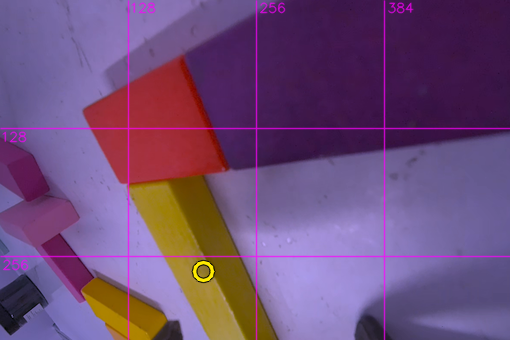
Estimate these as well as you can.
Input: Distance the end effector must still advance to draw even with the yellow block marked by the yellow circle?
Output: 18 mm ahead.
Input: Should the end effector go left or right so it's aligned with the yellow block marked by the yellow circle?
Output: It's left for the yellow block marked by the yellow circle.
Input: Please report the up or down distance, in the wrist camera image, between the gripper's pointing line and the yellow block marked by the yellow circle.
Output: Shift 9 mm up to line up.
